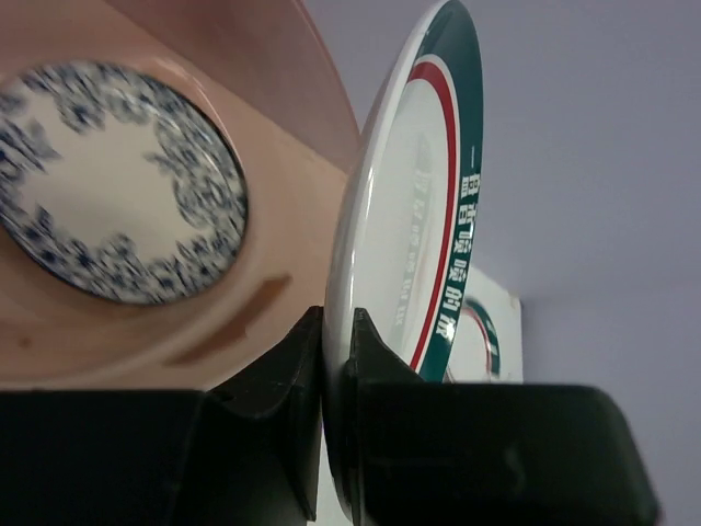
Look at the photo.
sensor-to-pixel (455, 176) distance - 24.6cm.
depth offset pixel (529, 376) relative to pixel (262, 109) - 46.2cm.
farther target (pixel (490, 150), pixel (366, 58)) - Pixel (490, 150).
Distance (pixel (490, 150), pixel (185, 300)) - 42.2cm.
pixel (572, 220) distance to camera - 69.4cm.
